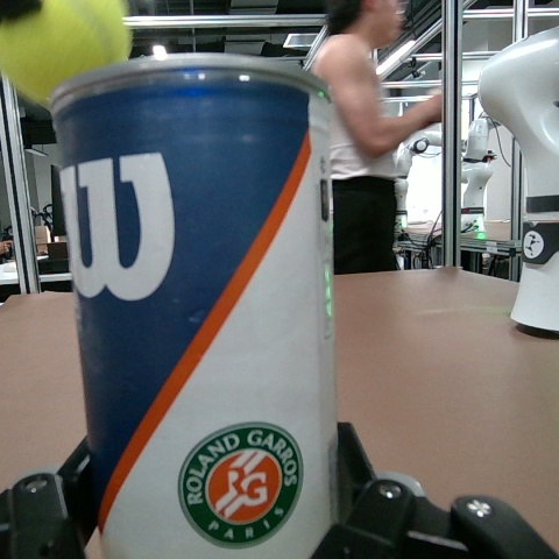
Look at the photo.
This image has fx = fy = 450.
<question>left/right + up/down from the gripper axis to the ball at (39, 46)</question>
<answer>It's 8.9cm to the left and 16.8cm up in the gripper's frame.</answer>
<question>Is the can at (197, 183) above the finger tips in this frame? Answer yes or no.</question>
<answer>Yes.</answer>
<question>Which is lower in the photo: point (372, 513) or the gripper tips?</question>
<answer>Point (372, 513) is lower in the photo.</answer>
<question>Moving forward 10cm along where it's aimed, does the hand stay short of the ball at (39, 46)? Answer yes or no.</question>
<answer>No</answer>
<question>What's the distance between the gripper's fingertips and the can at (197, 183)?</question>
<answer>Distance is 11.1cm.</answer>
